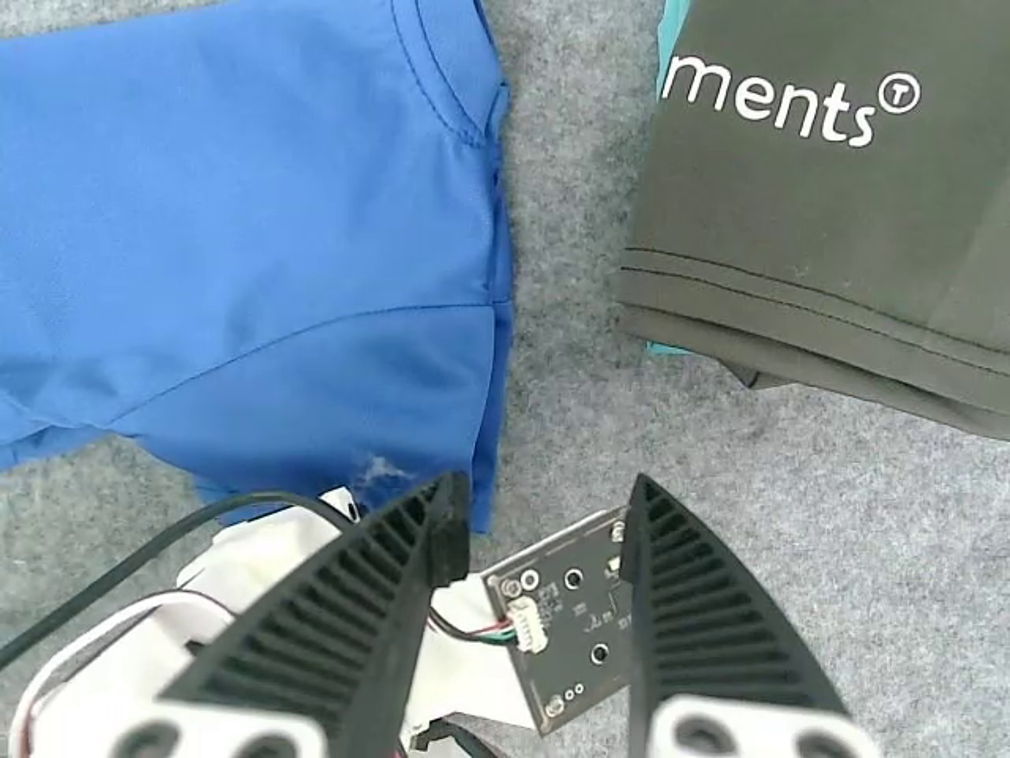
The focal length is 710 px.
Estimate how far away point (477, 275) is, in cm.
24.7
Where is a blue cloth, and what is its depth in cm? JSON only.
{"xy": [258, 248], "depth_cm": 24.9}
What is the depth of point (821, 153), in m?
0.219
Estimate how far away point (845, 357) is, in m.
0.216
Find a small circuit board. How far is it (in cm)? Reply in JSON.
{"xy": [562, 592], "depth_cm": 15.4}
